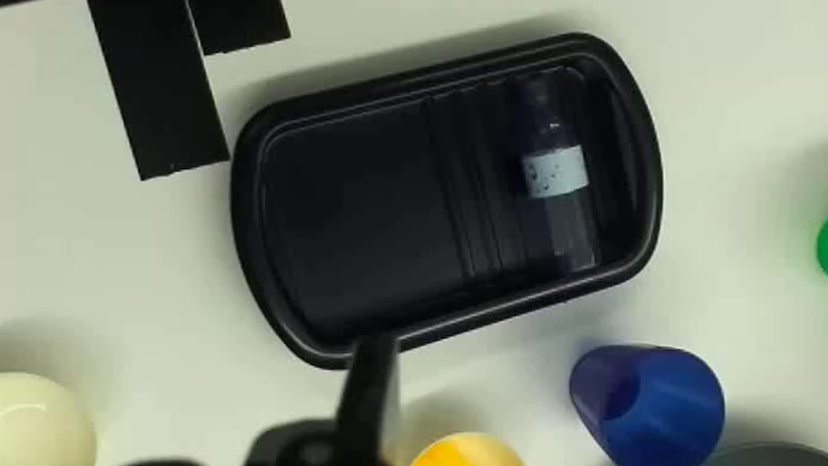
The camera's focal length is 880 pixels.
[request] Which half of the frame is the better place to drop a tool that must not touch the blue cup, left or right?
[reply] Left.
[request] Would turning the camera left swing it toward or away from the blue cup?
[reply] Away from.
